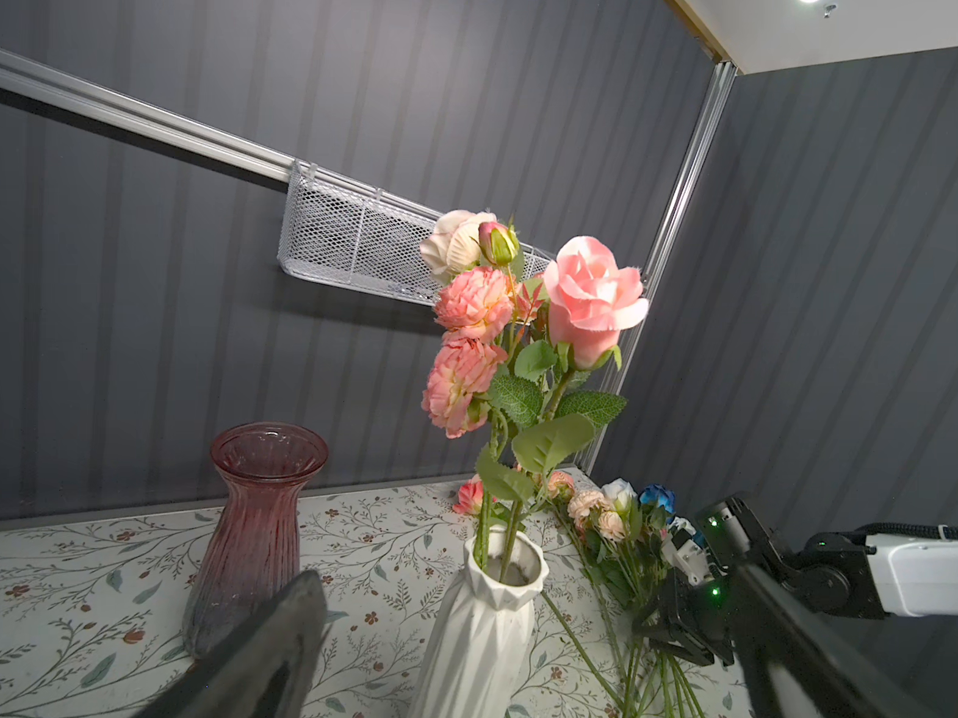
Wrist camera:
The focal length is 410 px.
Q1. If someone dragged the white vase to the pink rose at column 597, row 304, would that drag bring the object closer to the camera or farther from it?
A1. closer

Q2. Ignoring left and right, is the white vase up or down from the pink rose in the picture?
A2. down

Q3. From the gripper, is the white vase toward the left or right edge of the image?
A3. left

Q4. Based on the image, should the gripper go left or right to retreat from the pink rose?
A4. left

